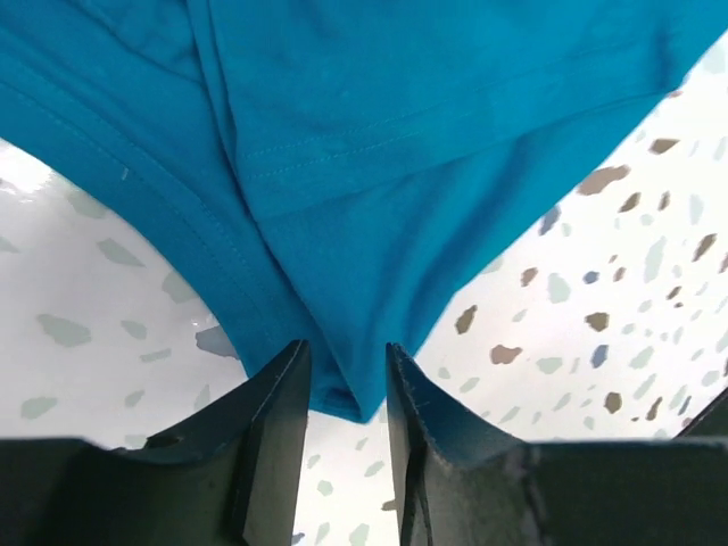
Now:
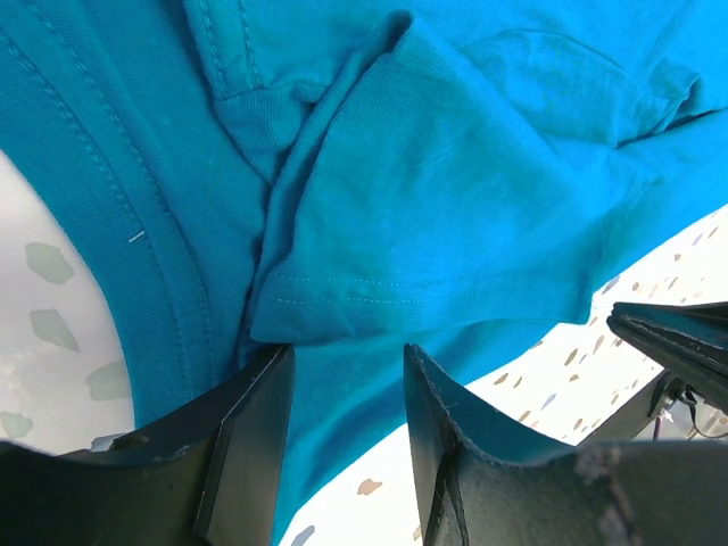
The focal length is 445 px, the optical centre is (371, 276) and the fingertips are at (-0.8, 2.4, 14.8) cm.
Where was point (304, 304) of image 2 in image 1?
[278, 174]
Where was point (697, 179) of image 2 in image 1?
out of view
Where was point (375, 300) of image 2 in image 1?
[358, 150]
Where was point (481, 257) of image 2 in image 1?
[479, 64]
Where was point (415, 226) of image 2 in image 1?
[364, 63]
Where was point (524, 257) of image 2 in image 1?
[550, 42]
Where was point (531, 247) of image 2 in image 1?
[555, 27]
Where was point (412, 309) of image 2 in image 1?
[410, 146]
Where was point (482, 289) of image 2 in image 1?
[499, 98]
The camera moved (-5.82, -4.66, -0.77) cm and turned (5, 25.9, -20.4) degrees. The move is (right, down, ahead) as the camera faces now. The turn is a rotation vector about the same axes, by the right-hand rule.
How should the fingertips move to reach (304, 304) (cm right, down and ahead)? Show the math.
Same point in image 1: (278, 174)
Lens distortion: small
Corrected for the turn = (278, 174) rotated by (-5, -25.9, 20.4) degrees = (85, 127)
Shift in x = 85 - 304 = -219 px
Pixels from centre = 85 - 371 = -286 px
Depth = (focal length * move right - pixels from centre * move ahead) / shift = (445 * (-5.82) - (-286) * (-0.77)) / (-219) = (-2589.9 - 220.22) / (-219) = -2810.12 / (-219) = 12.8 cm
Right of the camera = (x - centre x) * depth / focal length = (304 - 371) * 12.8 / 445 = -1.9 cm
Down from the camera = (y - centre y) * depth / focal length = (304 - 276) * 12.8 / 445 = 0.8 cm
From the fingertips = (right, down, depth) - fingertips = (-1.9, 0.8, 12.8) - (-0.8, 2.4, 14.8) = (-1.1, -1.6, -2.0) cm
Would the fingertips close on that exact spot? no
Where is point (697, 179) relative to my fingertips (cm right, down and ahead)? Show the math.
Same point in image 1: out of view, so can't triangulate
Depth ≈ 26.6 cm
Right of the camera ≈ 19.8 cm
Down from the camera ≈ -5.9 cm
From the fingertips = (right, down, depth) - fingertips = (19.8, -5.9, 26.6) - (-0.8, 2.4, 14.8) = (20.6, -8.3, 11.8) cm
Would the fingertips close on that exact spot? no
